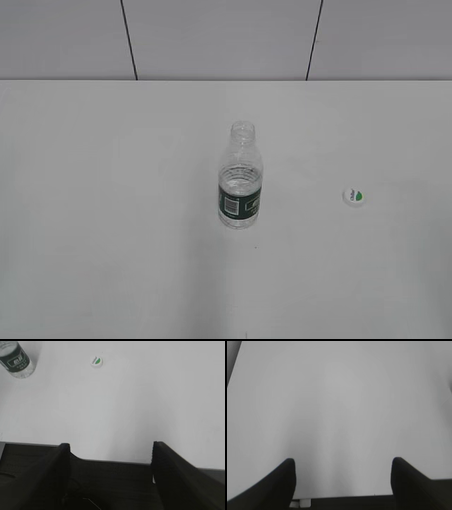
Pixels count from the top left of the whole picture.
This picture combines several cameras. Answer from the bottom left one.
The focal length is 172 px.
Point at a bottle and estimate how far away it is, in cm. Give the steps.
Pixel: (15, 360)
Edge pixels: (3, 367), (24, 351)
Size in the image = sqrt((24 - 3)**2 + (367 - 351)**2) = 26 px
True size ~ 5.7 cm
Distance from the camera = focal length * true size / size in the image = 172 * 5.7 / 26 = 37.7 cm
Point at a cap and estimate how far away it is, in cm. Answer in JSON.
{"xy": [96, 361], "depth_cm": 42.8}
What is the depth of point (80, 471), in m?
1.04
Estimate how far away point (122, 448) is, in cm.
35.0
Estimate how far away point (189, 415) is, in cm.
37.4
